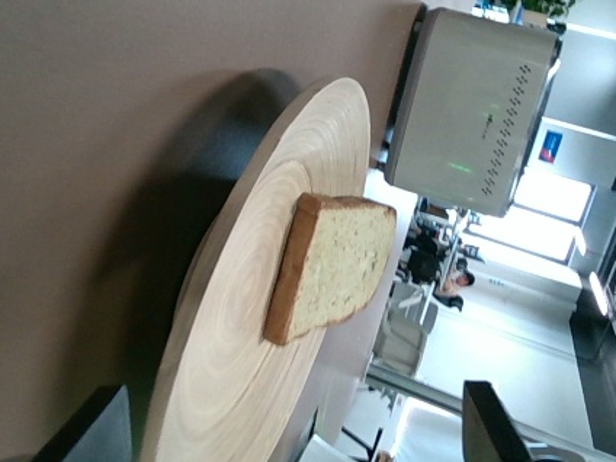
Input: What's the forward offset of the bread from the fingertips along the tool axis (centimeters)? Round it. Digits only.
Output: 25
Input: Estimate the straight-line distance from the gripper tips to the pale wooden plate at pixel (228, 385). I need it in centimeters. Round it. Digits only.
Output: 21
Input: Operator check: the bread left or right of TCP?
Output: right
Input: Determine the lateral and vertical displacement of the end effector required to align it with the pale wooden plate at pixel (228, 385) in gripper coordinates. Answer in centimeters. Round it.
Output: 6 to the left and 8 down
